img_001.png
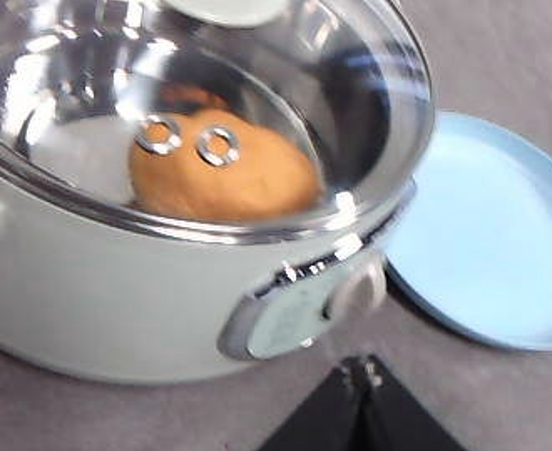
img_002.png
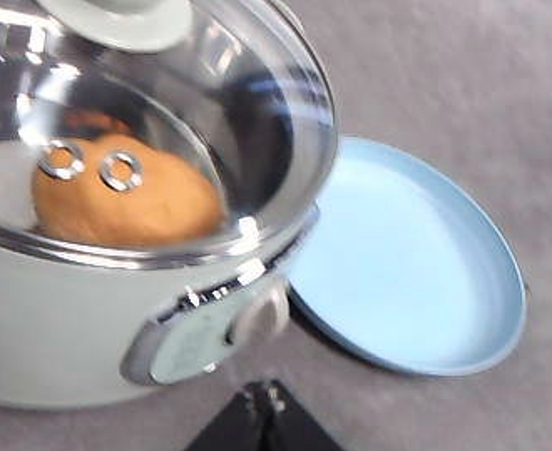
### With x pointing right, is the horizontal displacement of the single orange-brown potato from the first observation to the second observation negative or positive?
negative

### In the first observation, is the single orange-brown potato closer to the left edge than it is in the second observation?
no

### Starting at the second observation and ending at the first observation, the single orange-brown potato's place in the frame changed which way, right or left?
right

